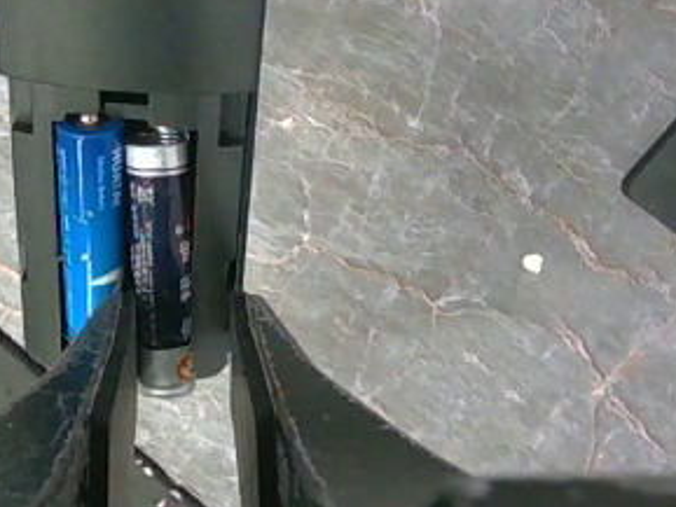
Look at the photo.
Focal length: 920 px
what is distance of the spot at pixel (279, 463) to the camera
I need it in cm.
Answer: 8.7 cm
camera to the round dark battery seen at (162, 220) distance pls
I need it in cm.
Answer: 13.7 cm
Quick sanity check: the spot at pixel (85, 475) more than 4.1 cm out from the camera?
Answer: yes
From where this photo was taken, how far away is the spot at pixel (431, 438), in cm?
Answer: 34.9 cm
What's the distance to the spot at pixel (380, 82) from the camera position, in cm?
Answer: 30.0 cm
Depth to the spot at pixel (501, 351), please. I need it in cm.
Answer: 33.9 cm
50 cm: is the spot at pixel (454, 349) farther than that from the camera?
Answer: no
